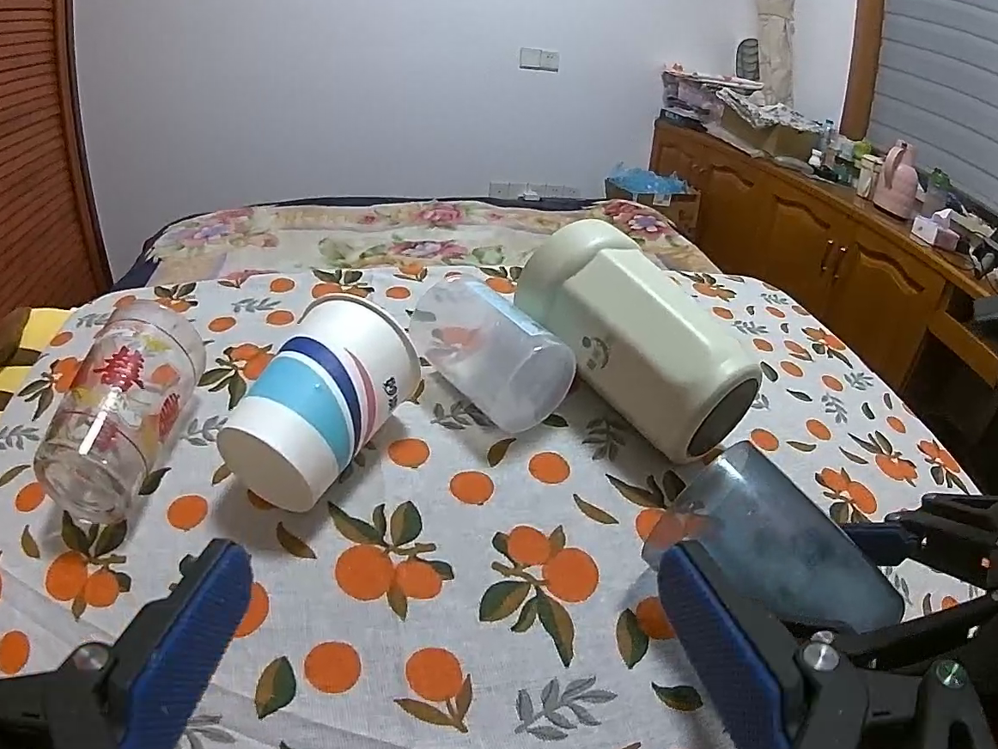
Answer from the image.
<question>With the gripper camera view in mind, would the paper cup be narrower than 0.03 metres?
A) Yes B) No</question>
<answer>B) No</answer>
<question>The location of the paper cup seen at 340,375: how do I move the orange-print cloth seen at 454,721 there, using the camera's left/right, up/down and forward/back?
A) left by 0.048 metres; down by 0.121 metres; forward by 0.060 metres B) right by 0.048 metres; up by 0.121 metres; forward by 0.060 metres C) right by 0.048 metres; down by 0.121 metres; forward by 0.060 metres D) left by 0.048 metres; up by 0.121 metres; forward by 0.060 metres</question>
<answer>D) left by 0.048 metres; up by 0.121 metres; forward by 0.060 metres</answer>
